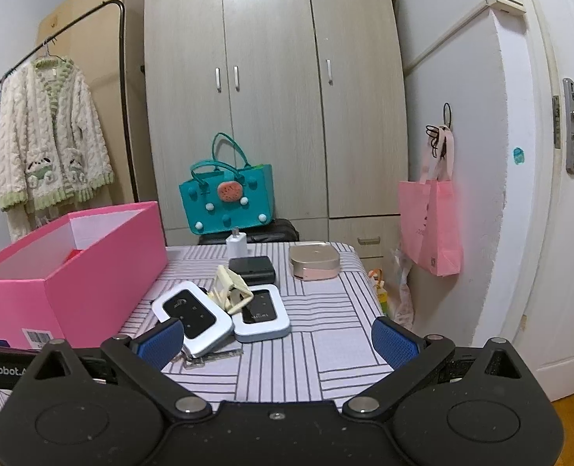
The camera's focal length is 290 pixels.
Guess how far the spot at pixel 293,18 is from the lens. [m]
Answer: The spot at pixel 293,18 sits about 0.954 m away.
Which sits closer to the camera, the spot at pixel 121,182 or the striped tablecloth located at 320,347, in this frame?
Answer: The striped tablecloth located at 320,347 is closer.
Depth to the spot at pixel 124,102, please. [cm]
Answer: Around 83.9 cm.
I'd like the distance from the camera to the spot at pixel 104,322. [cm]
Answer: It's 25.9 cm away.
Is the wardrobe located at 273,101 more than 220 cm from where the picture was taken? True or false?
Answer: false
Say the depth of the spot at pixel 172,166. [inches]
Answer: Looks like 44.8 in.
